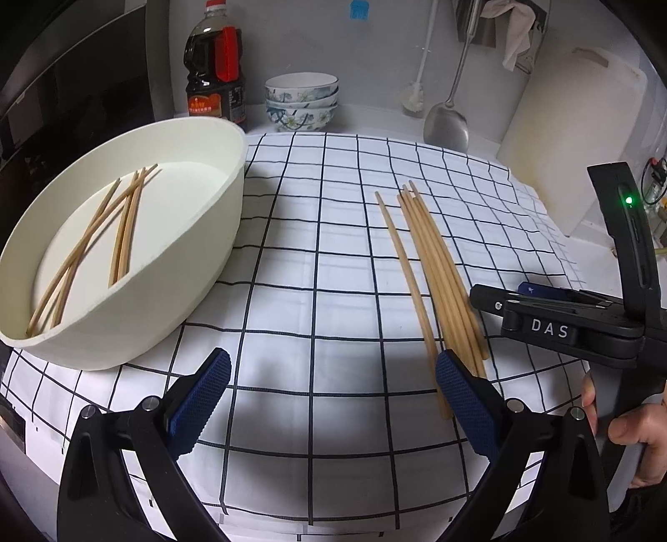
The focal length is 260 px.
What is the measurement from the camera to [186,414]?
6.5 cm

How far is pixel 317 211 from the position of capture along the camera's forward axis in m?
0.249

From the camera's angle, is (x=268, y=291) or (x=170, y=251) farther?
(x=268, y=291)

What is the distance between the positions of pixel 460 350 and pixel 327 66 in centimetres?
48.1

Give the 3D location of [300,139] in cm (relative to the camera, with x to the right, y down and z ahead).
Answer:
(-4.8, -20.3, 33.1)

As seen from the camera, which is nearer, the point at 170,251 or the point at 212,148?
the point at 170,251

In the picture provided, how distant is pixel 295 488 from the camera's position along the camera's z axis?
10.3 centimetres

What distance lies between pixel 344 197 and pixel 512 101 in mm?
503

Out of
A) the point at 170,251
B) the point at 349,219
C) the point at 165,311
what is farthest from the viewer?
the point at 349,219

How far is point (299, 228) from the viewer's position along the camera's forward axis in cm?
23.1

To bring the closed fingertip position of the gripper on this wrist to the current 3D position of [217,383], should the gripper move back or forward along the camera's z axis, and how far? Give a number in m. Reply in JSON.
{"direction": "back", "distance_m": 0.037}

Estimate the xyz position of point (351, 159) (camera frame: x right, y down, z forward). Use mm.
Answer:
(24, -163, 323)

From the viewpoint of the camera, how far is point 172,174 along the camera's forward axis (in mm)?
235

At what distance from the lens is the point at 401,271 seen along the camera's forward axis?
8.41 inches

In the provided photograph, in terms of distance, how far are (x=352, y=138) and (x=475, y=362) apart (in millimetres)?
334

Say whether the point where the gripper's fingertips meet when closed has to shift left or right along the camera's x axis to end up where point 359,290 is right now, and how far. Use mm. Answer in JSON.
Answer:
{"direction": "right", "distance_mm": 20}

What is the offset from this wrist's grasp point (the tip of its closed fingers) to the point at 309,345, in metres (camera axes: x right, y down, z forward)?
(-0.016, 0.009, 0.033)

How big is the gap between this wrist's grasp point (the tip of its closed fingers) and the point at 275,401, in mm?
52

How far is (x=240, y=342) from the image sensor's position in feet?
0.516

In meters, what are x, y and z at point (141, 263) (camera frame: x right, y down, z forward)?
(-0.086, -0.007, 0.091)

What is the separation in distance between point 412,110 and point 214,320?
1.602 ft

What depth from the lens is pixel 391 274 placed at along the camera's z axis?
0.691ft

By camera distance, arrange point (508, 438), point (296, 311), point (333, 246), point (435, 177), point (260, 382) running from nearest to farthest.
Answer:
point (508, 438) < point (260, 382) < point (296, 311) < point (333, 246) < point (435, 177)

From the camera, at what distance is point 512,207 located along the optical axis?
323 millimetres

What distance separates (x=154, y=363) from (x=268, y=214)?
16.7 cm

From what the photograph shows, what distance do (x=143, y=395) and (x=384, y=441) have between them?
156 mm

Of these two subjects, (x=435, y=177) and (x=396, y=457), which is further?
(x=435, y=177)
